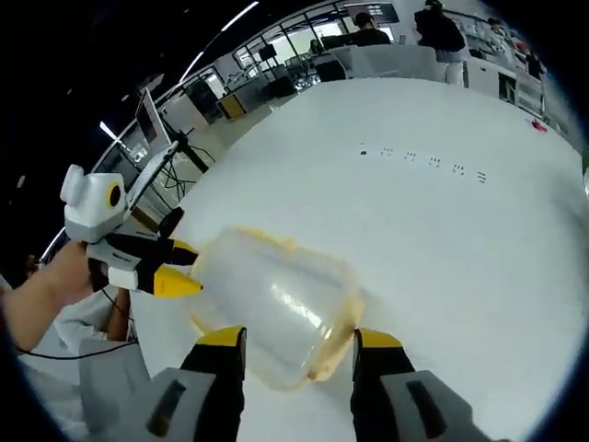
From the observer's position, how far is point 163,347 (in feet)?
0.83

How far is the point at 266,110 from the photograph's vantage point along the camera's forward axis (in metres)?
3.44

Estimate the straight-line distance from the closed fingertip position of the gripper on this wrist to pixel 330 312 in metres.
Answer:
0.07

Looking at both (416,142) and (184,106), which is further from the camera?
(184,106)

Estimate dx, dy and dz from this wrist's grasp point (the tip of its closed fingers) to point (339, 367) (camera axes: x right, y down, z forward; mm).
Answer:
(31, 75, 27)

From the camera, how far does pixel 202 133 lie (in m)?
4.49

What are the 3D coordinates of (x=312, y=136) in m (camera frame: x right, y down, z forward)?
(0.039, -0.239, 0.425)

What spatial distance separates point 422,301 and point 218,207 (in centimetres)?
41.6

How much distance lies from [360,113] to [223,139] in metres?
3.60

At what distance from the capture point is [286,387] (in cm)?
16.1

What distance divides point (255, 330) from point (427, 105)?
2.042 feet

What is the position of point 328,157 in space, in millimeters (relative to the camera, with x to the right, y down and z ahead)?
(62, -151, 349)

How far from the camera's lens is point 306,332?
183mm

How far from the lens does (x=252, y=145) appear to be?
550mm

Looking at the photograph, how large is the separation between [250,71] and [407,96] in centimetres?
509.8

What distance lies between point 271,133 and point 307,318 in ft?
1.77

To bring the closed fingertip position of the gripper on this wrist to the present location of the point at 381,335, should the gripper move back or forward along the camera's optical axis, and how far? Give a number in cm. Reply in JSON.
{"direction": "back", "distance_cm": 4.0}

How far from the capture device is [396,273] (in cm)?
18.7

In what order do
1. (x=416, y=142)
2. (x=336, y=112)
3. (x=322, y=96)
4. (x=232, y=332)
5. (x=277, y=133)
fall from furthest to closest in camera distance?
(x=322, y=96) > (x=277, y=133) > (x=336, y=112) > (x=416, y=142) > (x=232, y=332)

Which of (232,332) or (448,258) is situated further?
(448,258)

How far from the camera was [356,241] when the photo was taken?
0.23m

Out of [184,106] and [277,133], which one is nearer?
[277,133]

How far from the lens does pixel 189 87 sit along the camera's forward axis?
3519mm

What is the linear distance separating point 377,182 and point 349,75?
6.105 feet

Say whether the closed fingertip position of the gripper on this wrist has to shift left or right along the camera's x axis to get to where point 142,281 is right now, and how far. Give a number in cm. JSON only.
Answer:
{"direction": "left", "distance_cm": 16.1}

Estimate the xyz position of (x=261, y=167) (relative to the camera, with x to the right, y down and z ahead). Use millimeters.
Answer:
(-80, -160, 431)

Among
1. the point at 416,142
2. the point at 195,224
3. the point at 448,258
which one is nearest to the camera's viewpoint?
the point at 448,258
